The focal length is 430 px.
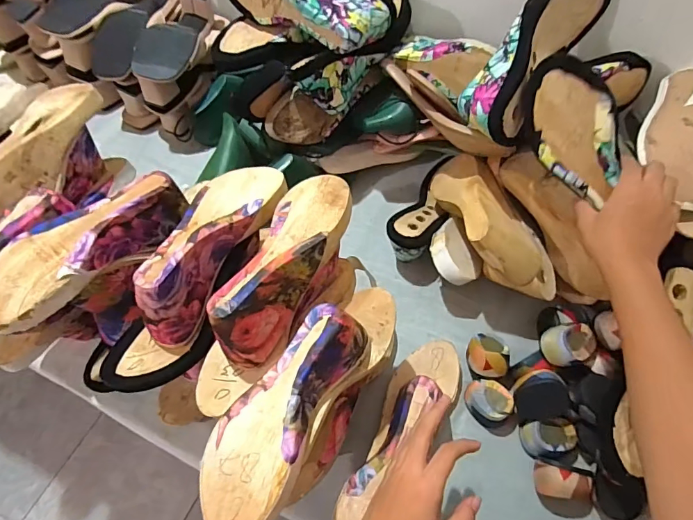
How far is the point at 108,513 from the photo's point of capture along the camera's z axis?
1.190 metres

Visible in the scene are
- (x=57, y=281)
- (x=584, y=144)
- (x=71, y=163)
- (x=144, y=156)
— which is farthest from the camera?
(x=144, y=156)

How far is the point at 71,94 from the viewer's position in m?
0.587

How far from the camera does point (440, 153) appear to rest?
76.2 cm

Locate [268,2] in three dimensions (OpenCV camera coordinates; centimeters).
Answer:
(-10.3, -33.9, 58.6)

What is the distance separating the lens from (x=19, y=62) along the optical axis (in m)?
0.891

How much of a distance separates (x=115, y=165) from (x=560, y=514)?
0.785 m

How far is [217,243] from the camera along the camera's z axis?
1.529 feet

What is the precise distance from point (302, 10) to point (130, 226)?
1.141 feet

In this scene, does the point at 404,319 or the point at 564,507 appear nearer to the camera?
the point at 564,507

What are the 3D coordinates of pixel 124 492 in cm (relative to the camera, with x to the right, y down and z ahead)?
(-64.3, 67.6, 120.6)

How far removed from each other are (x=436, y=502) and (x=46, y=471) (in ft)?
4.559

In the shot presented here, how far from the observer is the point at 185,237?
45.0cm

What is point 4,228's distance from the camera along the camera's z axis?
45.6 cm

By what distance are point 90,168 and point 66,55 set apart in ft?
1.123

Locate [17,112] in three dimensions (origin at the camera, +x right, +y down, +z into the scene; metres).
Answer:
(-0.417, -0.185, 0.558)

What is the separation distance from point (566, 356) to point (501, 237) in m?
0.163

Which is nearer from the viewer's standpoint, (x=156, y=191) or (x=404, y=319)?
(x=156, y=191)

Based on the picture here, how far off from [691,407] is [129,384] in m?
0.505

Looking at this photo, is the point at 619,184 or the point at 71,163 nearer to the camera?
the point at 619,184

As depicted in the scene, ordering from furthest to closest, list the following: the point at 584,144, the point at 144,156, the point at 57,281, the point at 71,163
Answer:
the point at 144,156
the point at 71,163
the point at 584,144
the point at 57,281

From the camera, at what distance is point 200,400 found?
43.0 centimetres

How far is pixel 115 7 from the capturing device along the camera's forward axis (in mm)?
779
